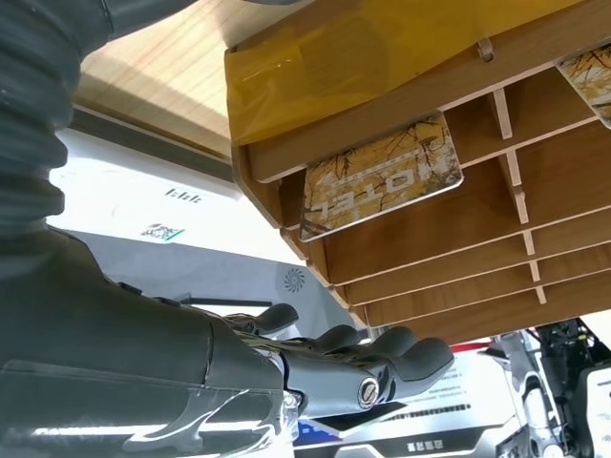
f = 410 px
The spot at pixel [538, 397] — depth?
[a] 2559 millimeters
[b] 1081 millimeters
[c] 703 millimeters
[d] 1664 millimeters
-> d
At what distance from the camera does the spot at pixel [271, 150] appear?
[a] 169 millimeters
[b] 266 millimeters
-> a
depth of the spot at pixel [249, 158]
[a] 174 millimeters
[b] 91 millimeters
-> a
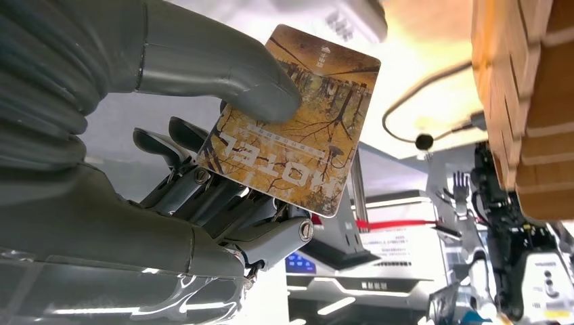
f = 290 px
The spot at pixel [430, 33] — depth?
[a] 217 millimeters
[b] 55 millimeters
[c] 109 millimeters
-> a
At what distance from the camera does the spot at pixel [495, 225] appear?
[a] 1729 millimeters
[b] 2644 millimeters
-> a
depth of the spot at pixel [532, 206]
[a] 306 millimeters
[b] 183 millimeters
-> b
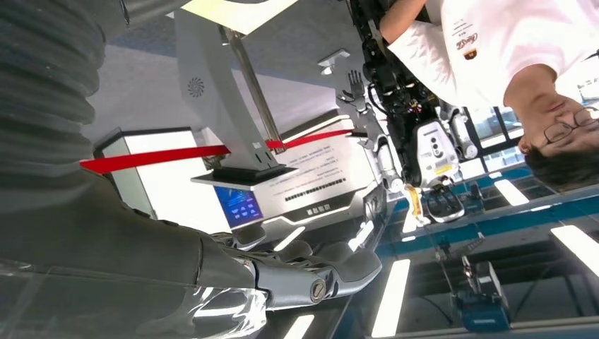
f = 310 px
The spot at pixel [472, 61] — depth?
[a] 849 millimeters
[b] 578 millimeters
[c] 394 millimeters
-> a
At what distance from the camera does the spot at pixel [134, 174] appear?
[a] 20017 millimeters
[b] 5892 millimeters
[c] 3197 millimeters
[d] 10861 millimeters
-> c
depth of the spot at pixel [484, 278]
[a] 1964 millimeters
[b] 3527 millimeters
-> a
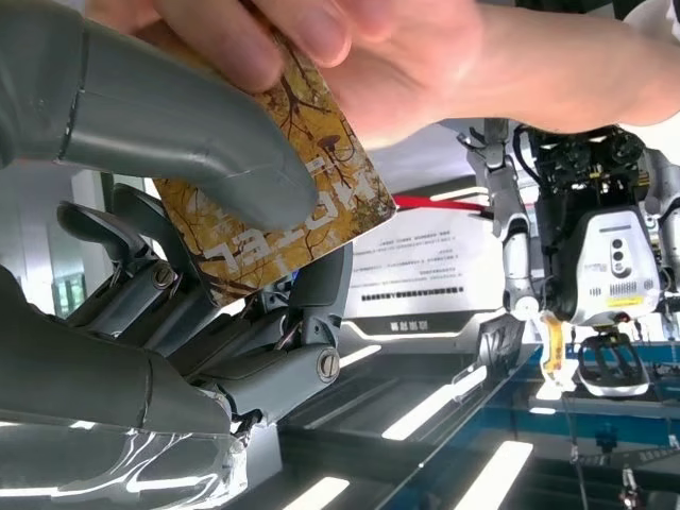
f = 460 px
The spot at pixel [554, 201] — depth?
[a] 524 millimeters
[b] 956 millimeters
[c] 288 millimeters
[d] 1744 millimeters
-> d
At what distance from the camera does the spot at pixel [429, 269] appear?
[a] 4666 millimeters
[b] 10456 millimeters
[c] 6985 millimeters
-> c
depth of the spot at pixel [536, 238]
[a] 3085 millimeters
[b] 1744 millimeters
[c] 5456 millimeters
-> b
